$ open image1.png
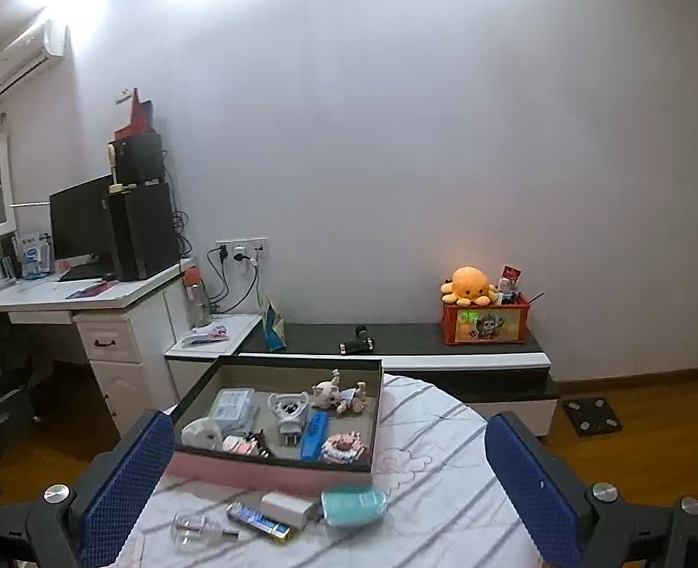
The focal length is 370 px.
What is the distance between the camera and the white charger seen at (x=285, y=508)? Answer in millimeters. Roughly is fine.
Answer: Depth: 330 mm.
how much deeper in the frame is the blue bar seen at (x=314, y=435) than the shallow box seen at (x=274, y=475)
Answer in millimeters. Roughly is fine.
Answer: 87 mm, approximately.
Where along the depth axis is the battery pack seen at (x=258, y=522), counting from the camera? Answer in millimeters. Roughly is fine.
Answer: It's about 329 mm away.
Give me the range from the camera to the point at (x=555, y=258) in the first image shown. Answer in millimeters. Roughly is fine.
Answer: The point at (x=555, y=258) in the first image shown sits about 1428 mm away.
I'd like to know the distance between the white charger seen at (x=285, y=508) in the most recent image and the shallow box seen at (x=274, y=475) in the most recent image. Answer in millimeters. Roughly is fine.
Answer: Approximately 51 mm.
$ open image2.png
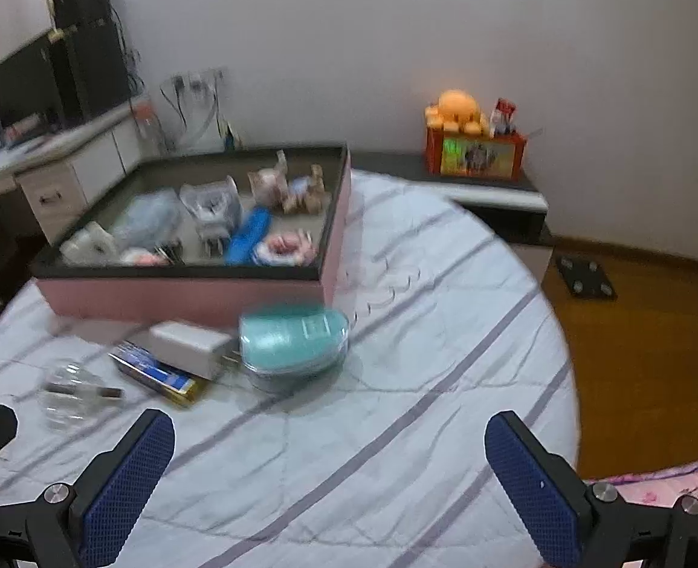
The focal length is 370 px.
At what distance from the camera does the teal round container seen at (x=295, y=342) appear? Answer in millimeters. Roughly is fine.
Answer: I'd estimate 223 mm.
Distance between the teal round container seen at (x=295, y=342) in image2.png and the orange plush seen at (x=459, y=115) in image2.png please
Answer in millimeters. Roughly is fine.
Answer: It's about 1094 mm.
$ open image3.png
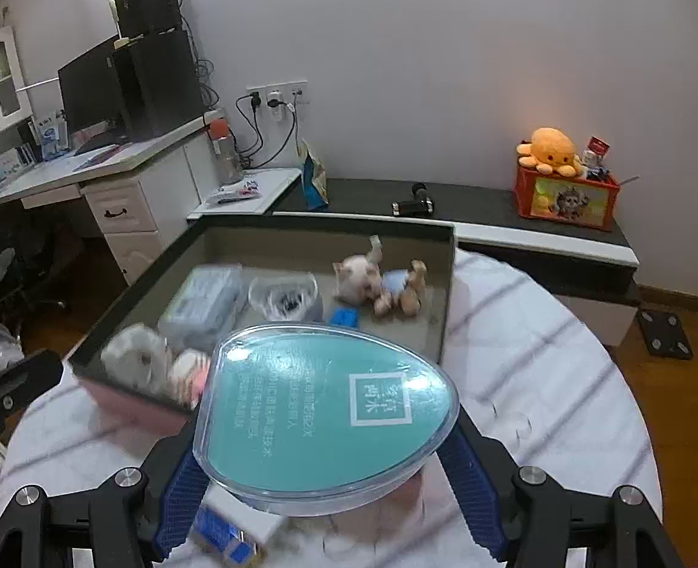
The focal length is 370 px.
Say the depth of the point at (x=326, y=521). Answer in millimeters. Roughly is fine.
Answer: Roughly 191 mm from the viewpoint.
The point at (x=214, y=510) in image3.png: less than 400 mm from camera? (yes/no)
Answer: yes
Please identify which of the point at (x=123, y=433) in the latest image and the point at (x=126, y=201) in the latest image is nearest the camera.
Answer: Going with the point at (x=123, y=433) in the latest image.
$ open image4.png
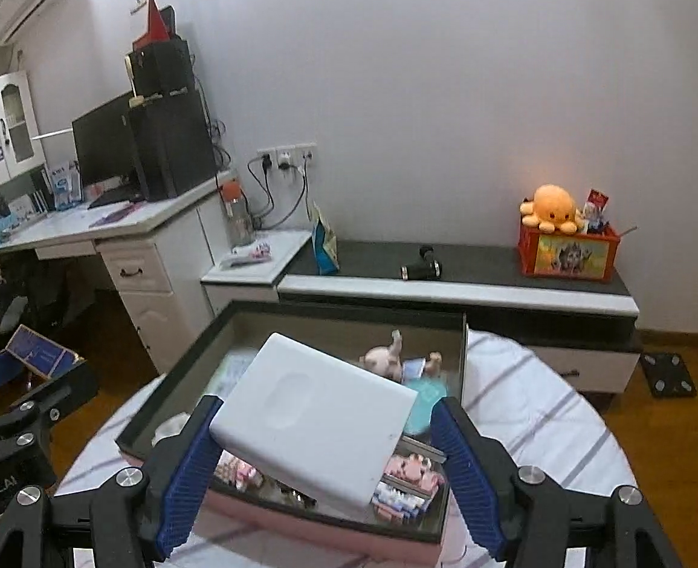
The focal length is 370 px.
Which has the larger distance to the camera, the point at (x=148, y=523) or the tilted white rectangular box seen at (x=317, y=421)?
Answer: The tilted white rectangular box seen at (x=317, y=421) is deeper.
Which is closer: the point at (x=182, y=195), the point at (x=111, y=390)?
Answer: The nearer one is the point at (x=182, y=195).
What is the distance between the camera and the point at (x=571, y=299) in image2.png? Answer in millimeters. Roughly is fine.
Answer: 1303 mm.
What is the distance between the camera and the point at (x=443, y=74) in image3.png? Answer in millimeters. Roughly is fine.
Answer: Looks like 1053 mm.
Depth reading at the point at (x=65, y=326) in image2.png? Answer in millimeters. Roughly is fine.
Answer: That's 271 mm.
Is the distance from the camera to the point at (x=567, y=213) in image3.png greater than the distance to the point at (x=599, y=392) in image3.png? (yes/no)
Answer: yes
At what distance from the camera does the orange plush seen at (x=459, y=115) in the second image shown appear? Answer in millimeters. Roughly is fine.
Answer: Roughly 1070 mm.
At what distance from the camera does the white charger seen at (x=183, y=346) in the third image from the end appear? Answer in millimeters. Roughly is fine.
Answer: 220 mm.
